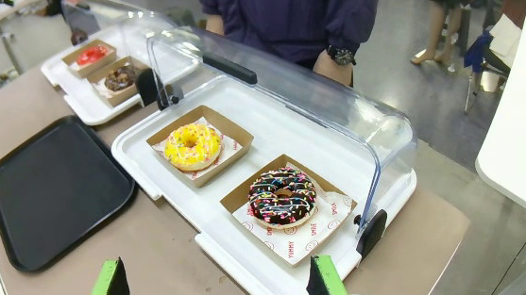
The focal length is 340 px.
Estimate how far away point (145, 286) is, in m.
0.427
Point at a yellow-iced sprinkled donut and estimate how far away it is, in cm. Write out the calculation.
Pixel: (194, 145)
Opposite edges: (165, 147), (220, 147)
Span in the image = 220 − 165 = 55 px
True span ≈ 9.2 cm
Distance from the camera = focal length × true span / span in the image = 340 × 9.2 / 55 = 56.9 cm
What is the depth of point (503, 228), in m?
1.234
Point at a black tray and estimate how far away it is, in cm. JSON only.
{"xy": [57, 188], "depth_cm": 57.0}
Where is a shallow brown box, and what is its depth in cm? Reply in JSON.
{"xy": [231, 129], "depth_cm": 58.9}
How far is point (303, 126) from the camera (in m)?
0.606
